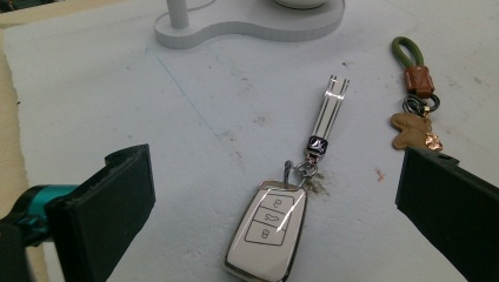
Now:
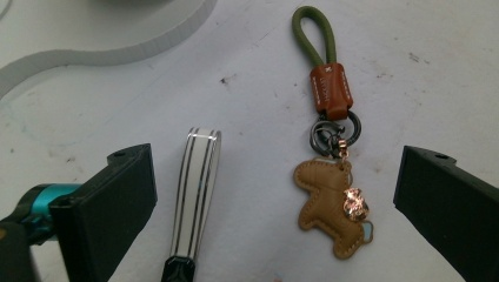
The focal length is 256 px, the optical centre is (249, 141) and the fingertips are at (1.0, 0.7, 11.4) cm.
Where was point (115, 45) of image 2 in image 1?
[281, 28]
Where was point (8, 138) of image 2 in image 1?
[207, 60]
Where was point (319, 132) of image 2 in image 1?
[409, 101]
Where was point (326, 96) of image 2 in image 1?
[417, 81]
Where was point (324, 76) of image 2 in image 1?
[415, 71]
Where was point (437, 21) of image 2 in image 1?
[496, 65]
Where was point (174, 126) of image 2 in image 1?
[311, 79]
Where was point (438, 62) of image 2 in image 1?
[495, 87]
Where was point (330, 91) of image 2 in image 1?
[419, 79]
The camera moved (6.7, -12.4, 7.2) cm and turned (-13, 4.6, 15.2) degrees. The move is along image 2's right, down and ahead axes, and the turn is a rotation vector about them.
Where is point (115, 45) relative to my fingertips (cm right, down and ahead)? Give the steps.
In image 1: (281, 28)
Lens distortion: small
Corrected for the turn = (281, 28) rotated by (13, -4.6, -15.2) degrees = (220, -52)
Disparity in x = 220 − 115 = 105 px
Pixels from centre = 220 − 249 = -29 px
Depth = (focal length × move right − pixels from centre × move ahead) ÷ disparity = (256 × 6.7 − (-29) × 7.2) ÷ 105 = (1715.2 − (-208.8)) ÷ 105 = 1924 ÷ 105 = 18.3 cm
Right of the camera = (x − centre x) × depth ÷ focal length = (115 − 249) × 18.3 ÷ 256 = -9.6 cm
Down from the camera = (y − centre y) × depth ÷ focal length = (45 − 141) × 18.3 ÷ 256 = -6.9 cm
Offset = (right, down, depth) − fingertips = (-9.6, -6.9, 18.3) − (1.0, 0.7, 11.4) = (-10.6, -7.6, 6.9) cm
If I closed now, would that point be between the fingertips? no
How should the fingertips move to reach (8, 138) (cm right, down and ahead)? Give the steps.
In image 1: (207, 60)
Lens distortion: small
Corrected for the turn = (207, 60) rotated by (13, -4.6, -15.2) degrees = (150, 7)
Disparity in x = 150 − 8 = 142 px
Pixels from centre = 150 − 249 = -99 px
Depth = (focal length × move right − pixels from centre × move ahead) ÷ disparity = (256 × 6.7 − (-99) × 7.2) ÷ 142 = (1715.2 − (-712.8)) ÷ 142 = 2428 ÷ 142 = 17.1 cm
Right of the camera = (x − centre x) × depth ÷ focal length = (8 − 249) × 17.1 ÷ 256 = -16.1 cm
Down from the camera = (y − centre y) × depth ÷ focal length = (138 − 141) × 17.1 ÷ 256 = -0.2 cm
Offset = (right, down, depth) − fingertips = (-16.1, -0.2, 17.1) − (1.0, 0.7, 11.4) = (-17.1, -0.9, 5.7) cm
If I closed now, would that point be between the fingertips? no
